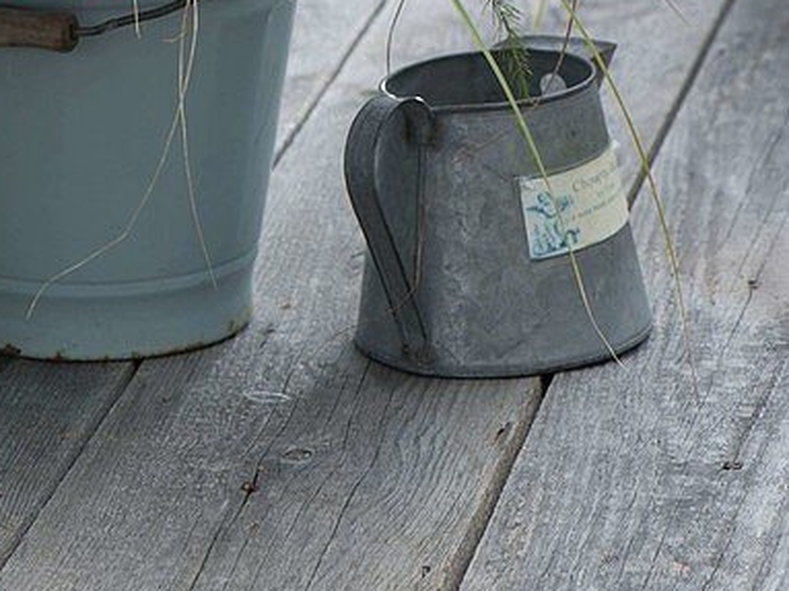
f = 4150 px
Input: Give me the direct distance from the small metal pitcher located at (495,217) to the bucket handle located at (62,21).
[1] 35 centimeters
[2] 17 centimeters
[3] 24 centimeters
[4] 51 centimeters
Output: [3]
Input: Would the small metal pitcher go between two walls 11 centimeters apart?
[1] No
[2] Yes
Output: [1]
